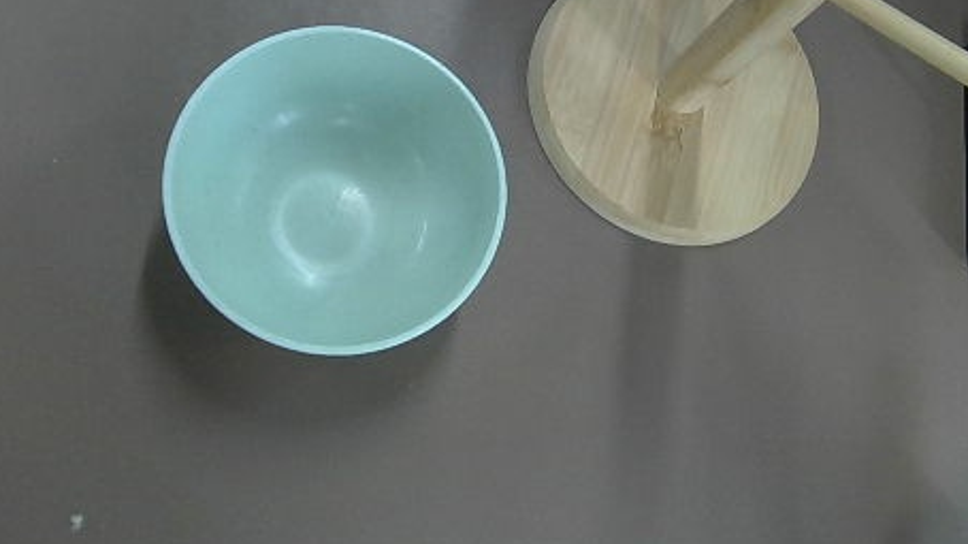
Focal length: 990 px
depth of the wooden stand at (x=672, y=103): 46.9 cm
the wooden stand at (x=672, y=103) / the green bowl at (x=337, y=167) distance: 16.2 cm
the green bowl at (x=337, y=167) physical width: 13.3 cm
